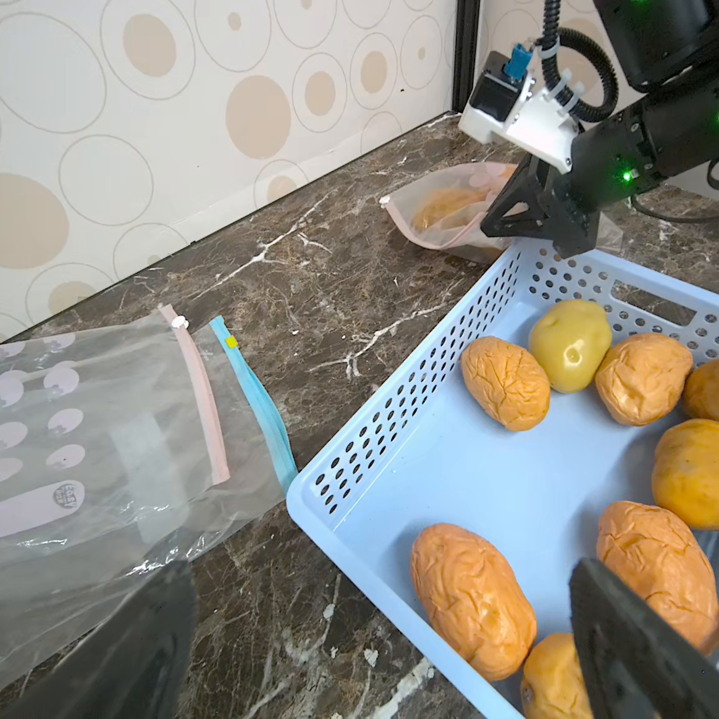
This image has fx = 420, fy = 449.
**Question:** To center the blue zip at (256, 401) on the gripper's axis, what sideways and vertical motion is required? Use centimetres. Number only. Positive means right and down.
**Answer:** (-12.3, 14.1)

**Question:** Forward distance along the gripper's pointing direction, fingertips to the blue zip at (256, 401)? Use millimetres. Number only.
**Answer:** 278

